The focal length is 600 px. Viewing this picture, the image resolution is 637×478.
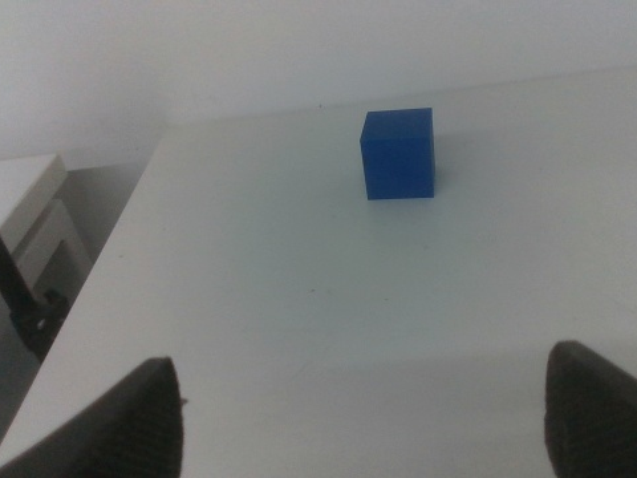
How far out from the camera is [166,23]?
1.868 feet

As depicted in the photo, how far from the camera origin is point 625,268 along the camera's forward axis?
0.335 meters

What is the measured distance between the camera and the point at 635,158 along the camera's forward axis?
0.432 meters

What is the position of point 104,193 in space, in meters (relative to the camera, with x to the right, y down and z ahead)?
(-0.233, -0.050, 0.671)

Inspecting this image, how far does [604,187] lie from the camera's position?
1.336 ft

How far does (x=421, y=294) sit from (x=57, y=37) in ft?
1.458

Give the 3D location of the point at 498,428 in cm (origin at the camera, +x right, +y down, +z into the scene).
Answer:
(8.0, 8.4, 26.4)

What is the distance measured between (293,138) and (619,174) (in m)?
0.277

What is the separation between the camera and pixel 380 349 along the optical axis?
0.315 metres

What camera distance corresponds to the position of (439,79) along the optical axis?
58.4 centimetres

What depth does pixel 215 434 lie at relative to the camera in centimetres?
28.8

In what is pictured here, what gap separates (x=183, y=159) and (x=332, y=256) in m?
0.227

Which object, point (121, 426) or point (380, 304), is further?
point (380, 304)

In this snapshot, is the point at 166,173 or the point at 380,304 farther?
the point at 166,173

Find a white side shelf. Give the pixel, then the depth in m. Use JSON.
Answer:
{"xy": [4, 187], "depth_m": 0.546}

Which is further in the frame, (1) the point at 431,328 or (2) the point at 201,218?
(2) the point at 201,218

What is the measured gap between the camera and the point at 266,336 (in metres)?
0.338

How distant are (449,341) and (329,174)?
0.211 meters
